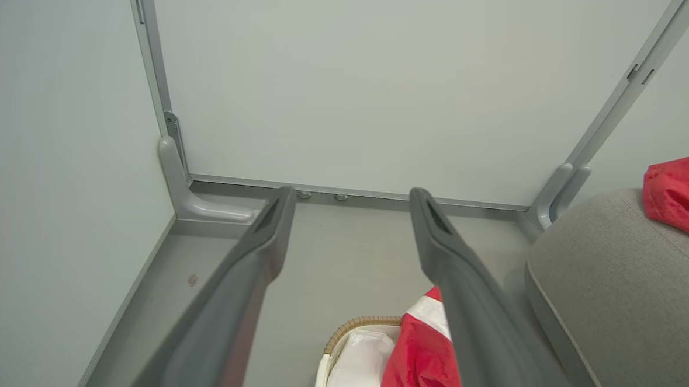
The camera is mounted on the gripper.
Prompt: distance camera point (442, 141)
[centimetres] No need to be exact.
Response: About 68 centimetres

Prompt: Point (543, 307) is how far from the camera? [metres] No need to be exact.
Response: About 0.55 metres

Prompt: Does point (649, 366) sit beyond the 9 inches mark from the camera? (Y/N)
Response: Y

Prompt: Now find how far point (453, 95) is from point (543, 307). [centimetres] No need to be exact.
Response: About 47 centimetres

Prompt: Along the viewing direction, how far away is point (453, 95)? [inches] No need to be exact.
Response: About 24 inches

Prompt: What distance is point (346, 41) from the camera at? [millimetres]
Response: About 522 millimetres

